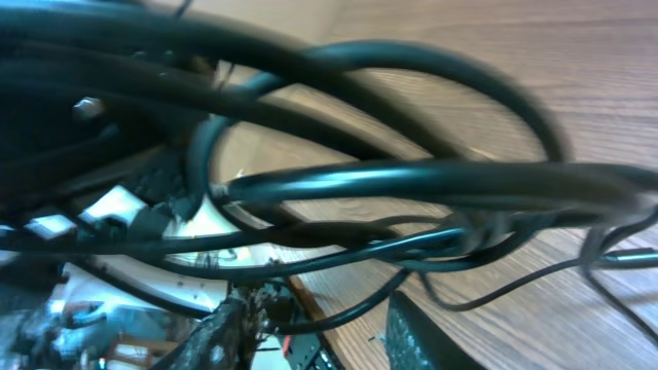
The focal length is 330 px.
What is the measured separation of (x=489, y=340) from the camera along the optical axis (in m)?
0.36

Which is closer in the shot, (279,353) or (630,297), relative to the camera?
(630,297)

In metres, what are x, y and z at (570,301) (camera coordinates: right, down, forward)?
(0.240, 0.117, 0.326)

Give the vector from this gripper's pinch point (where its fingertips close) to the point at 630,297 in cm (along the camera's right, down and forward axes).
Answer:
(27.3, 6.8, 20.2)

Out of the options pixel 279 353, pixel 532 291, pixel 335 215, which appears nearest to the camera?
pixel 532 291

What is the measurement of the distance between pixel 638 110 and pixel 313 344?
0.51m

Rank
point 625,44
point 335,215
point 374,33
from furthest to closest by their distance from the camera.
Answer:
point 374,33
point 335,215
point 625,44

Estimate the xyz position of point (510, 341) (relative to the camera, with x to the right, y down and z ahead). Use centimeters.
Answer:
(19.3, 16.7, 34.8)

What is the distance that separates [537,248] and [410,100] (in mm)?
354

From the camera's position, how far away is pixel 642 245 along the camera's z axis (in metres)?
0.31

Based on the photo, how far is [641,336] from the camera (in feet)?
0.93

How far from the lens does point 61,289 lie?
37.5 centimetres

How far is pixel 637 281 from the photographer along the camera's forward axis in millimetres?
298

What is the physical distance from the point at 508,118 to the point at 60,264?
0.58m

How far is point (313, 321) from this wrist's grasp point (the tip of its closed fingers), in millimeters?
504

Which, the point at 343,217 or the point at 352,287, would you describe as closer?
the point at 352,287

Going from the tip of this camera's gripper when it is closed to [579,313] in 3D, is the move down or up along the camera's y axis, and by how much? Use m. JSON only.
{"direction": "down", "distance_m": 0.091}

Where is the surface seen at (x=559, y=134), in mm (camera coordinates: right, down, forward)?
(284, -59, 403)

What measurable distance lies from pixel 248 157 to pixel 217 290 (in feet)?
2.11

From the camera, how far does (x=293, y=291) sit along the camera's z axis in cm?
61.7

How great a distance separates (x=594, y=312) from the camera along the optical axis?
31.0 cm

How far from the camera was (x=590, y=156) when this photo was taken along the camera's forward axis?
0.37m

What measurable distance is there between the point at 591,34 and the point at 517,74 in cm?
9.1

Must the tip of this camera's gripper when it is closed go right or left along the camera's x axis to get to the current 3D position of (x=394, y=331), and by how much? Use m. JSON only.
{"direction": "right", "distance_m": 0.018}

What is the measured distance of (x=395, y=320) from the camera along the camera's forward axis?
0.09 m

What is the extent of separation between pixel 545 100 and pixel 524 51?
0.10m

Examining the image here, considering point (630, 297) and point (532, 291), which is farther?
point (532, 291)
